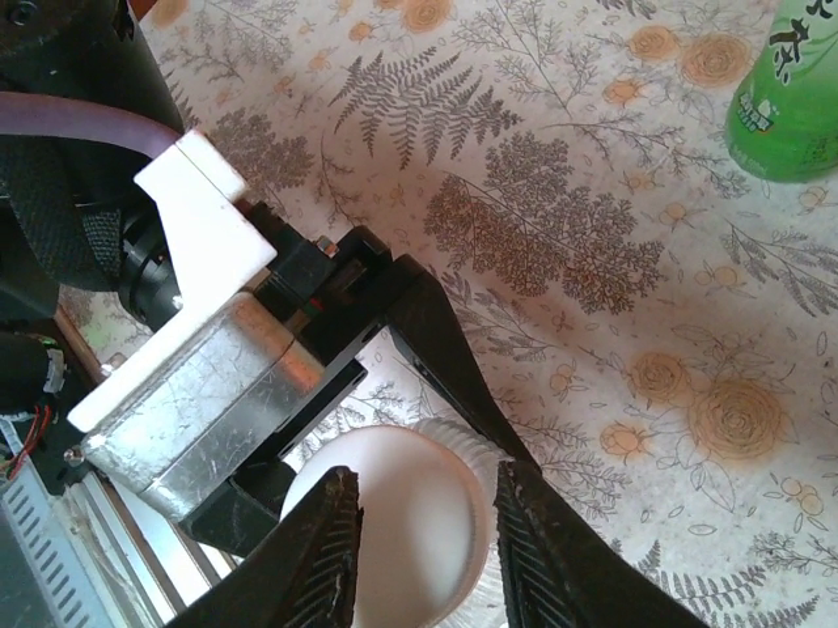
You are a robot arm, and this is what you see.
If a robot misplaced the green bottle at pixel <786, 92> onto the white cap at pixel <407, 525>'s location, which direction in the image fixes it, right or left?
Answer: right
Would it be wrong to deny that the green bottle at pixel <786, 92> is to the right of the white cap at pixel <407, 525>, from the camera's perspective?
Answer: yes
When painting this scene from back to front, would the white cap at pixel <407, 525> be painted before the green bottle at pixel <786, 92>?
Answer: no
If a gradient fades the image to black at its bottom edge, which of the white cap at pixel <407, 525> or the green bottle at pixel <786, 92> would be dimmed more?
Answer: the white cap
